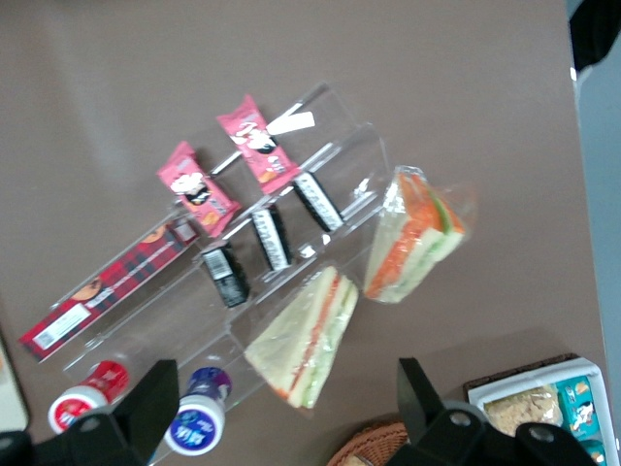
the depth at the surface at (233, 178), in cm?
55.5 cm.
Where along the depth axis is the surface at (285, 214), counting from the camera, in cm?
55.7 cm.
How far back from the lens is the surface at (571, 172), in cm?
58.4 cm.
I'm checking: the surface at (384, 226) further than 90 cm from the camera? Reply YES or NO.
NO.
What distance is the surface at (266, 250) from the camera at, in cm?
43.1 cm.
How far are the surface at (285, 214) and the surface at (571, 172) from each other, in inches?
17.8 in.
